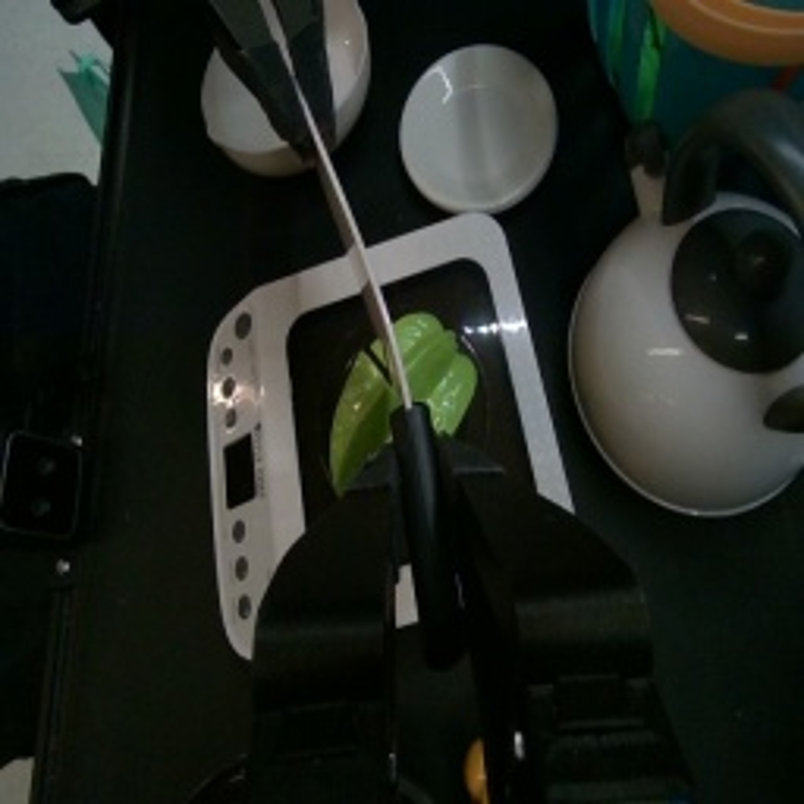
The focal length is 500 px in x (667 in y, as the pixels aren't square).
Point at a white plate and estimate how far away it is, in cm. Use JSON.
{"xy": [478, 127], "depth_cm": 33.3}
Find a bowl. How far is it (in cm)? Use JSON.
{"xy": [240, 117], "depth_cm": 34.9}
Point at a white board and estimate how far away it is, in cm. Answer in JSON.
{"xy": [290, 347], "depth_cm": 28.3}
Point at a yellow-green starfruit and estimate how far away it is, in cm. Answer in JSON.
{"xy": [425, 384], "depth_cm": 22.9}
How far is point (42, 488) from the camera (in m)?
0.279
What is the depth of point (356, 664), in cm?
7.0
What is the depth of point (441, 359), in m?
0.234
